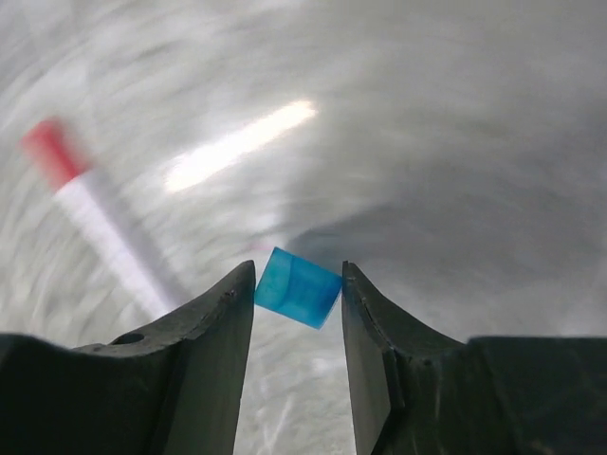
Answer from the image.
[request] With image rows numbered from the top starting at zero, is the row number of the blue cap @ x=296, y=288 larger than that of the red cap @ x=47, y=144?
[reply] yes
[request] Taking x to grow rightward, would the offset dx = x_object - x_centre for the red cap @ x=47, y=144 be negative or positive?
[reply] negative
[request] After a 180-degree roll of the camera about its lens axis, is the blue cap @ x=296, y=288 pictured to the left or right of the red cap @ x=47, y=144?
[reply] left
